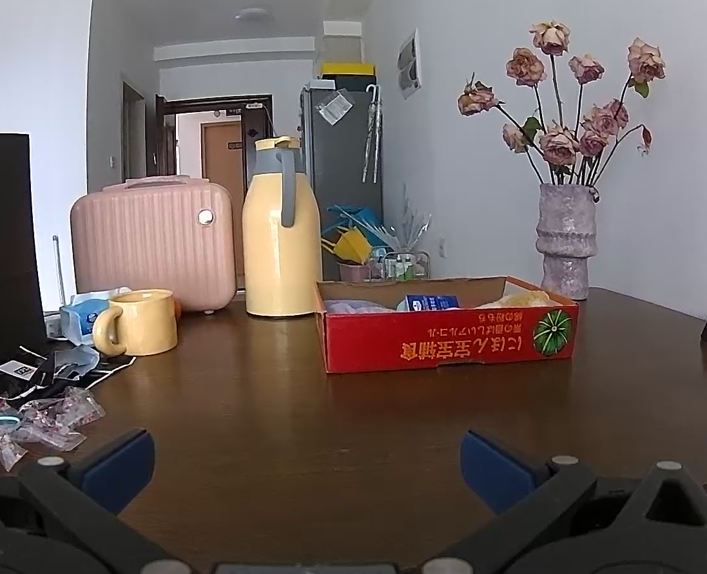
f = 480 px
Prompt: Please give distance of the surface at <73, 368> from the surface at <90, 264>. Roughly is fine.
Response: approx 14 in

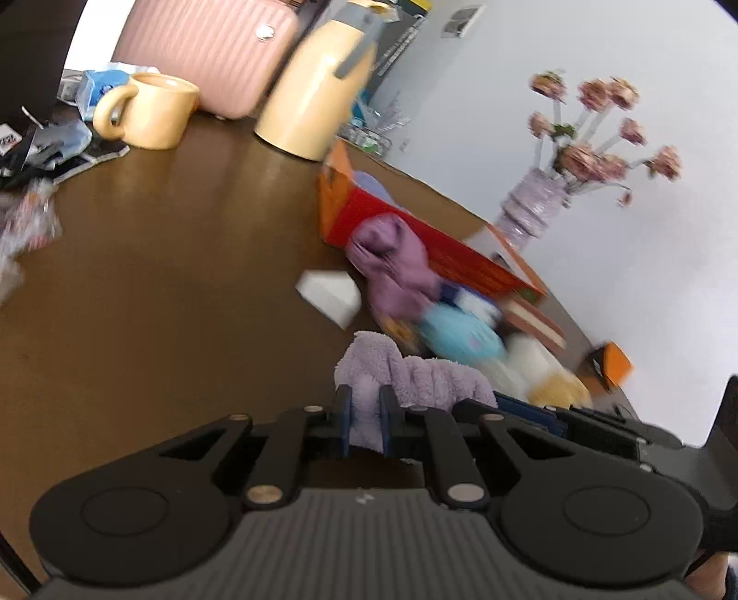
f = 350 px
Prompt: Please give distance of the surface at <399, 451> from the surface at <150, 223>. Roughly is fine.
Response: approx 10 in

